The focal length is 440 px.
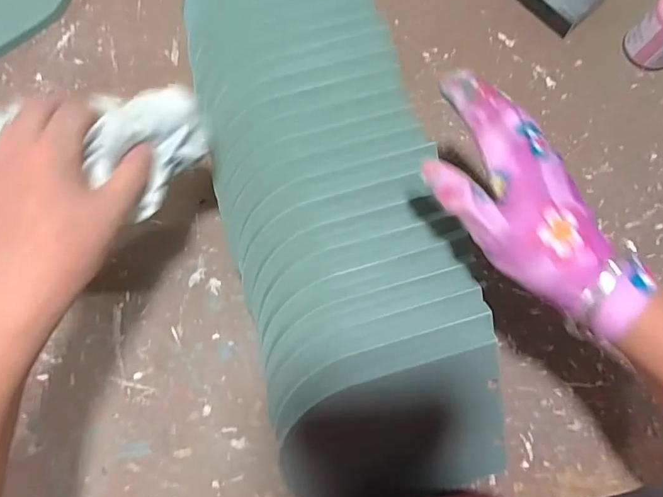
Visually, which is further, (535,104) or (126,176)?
(535,104)

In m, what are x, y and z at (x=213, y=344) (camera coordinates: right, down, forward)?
(-0.107, 0.086, 0.422)

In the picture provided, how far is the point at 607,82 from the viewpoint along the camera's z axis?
451 mm

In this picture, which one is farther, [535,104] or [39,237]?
[535,104]

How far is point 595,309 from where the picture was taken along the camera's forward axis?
0.815ft

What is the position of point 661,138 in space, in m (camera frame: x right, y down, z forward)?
(0.348, -0.115, 0.438)

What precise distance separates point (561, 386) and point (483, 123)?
10.57 inches

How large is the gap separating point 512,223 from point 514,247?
1.4 cm

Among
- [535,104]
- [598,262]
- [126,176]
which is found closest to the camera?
[598,262]

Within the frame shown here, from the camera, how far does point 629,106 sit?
17.48 inches

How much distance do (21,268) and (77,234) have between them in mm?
31

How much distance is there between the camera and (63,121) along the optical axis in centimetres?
26.8

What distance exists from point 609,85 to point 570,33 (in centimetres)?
7.2

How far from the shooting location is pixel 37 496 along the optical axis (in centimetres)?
41.1

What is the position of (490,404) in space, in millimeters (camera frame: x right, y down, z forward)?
(122, 118, 341)

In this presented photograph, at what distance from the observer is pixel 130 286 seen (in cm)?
43.6

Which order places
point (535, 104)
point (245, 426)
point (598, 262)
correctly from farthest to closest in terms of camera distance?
point (535, 104) > point (245, 426) > point (598, 262)

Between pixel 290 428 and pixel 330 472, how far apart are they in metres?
0.054

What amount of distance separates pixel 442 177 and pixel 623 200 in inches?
10.91

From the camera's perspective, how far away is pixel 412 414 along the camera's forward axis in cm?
34.1

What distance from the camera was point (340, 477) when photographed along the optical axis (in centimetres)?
34.5

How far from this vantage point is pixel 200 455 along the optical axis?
408mm

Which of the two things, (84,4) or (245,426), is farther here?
(84,4)
